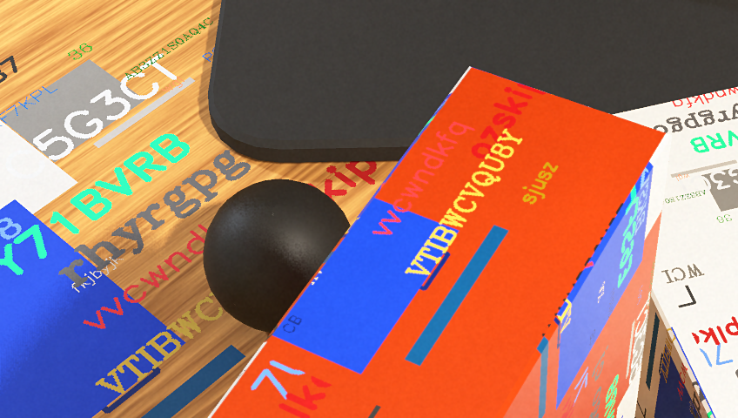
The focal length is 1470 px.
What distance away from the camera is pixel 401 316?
21.9 cm

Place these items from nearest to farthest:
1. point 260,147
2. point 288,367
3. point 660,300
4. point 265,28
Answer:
point 288,367 → point 660,300 → point 260,147 → point 265,28

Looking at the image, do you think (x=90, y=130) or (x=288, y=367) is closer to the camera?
(x=288, y=367)

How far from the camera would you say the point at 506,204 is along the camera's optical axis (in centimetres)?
23.2

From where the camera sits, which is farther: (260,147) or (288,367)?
(260,147)

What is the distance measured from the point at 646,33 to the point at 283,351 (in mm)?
292

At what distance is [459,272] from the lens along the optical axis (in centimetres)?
22.4

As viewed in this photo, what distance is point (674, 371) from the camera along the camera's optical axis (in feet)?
1.15

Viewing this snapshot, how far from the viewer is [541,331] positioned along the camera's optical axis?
215 mm

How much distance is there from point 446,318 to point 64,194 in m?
0.27

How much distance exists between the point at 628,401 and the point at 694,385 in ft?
0.17

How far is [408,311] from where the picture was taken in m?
0.22

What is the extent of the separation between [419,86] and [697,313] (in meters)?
0.15

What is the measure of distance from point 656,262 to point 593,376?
11.4 cm

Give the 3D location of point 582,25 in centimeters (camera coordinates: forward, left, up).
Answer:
(48.3, -7.0, 6.0)

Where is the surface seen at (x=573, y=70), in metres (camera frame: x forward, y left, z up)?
(0.469, -0.065, 0.044)

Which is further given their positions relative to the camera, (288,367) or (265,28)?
(265,28)

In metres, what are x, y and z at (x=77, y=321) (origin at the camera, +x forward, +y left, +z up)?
(0.427, 0.084, -0.033)

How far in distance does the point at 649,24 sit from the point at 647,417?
15.2 cm

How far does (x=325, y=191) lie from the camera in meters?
0.46

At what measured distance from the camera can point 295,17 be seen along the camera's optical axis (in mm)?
494

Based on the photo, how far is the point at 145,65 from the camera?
498 millimetres

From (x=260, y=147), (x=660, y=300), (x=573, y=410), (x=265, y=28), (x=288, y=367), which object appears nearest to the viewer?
(x=288, y=367)
